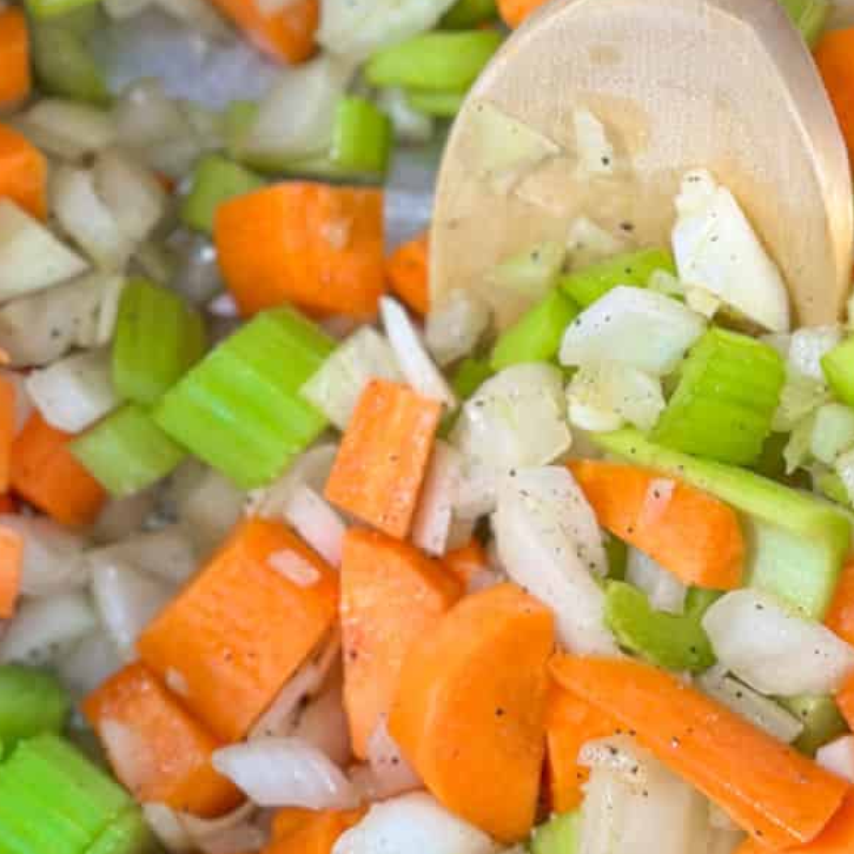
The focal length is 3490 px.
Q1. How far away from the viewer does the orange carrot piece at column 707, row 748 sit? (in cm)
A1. Somewhere near 42.2 cm.

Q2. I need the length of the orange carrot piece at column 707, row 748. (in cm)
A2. My estimate is 3.8 cm.

